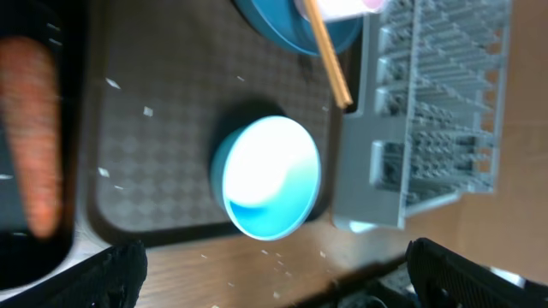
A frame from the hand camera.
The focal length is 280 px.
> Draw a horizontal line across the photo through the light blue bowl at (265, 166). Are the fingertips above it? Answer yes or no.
no
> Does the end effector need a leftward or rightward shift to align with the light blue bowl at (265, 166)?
left
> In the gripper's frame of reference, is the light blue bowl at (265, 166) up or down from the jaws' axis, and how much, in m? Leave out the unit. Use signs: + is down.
0.079
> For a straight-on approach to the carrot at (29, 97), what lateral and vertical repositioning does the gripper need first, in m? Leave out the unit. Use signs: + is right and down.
[-0.147, -0.031]
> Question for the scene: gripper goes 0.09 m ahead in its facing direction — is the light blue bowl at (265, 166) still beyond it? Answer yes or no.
yes
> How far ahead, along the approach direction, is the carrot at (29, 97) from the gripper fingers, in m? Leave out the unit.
0.092
